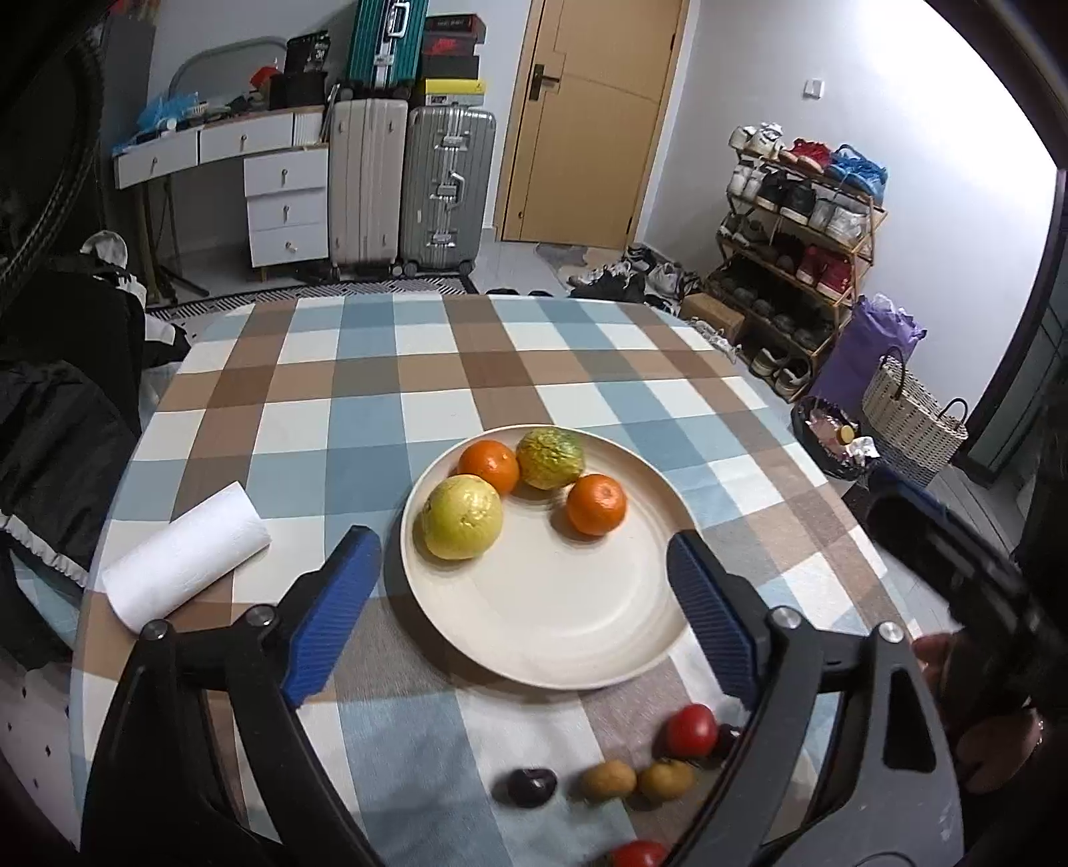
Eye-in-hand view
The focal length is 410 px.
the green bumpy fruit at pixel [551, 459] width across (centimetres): 5
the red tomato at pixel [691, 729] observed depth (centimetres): 19
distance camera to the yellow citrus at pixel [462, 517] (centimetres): 26
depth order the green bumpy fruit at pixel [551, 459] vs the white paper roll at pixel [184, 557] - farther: green bumpy fruit
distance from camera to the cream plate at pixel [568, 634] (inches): 10
